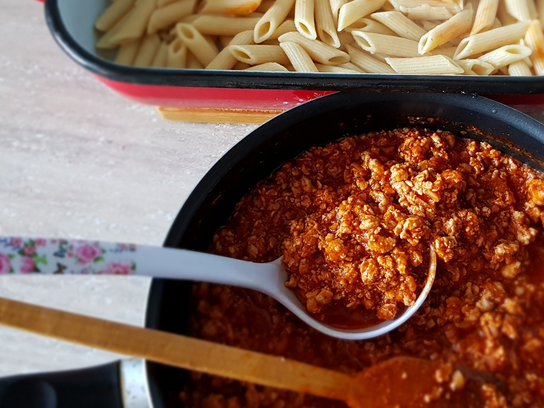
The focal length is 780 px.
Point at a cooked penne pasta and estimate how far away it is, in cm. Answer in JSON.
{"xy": [492, 40], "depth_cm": 42.3}
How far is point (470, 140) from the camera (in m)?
0.414
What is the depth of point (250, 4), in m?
0.437
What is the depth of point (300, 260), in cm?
37.5
